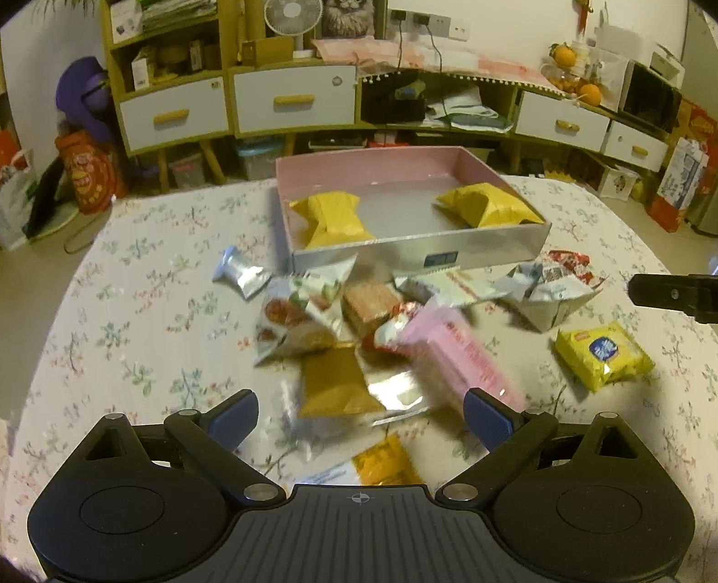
d(the mustard-yellow packet @ [336, 383], the blue label @ [600, 353]) - 200 millimetres
measured depth of the pink wrapper @ [461, 356] - 182 millimetres
nearest to cam (the blue label @ [600, 353]|the mustard-yellow packet @ [336, 383]) - the mustard-yellow packet
the spot at pixel [587, 75] vs the spot at pixel [624, 293] closest - the spot at pixel [624, 293]
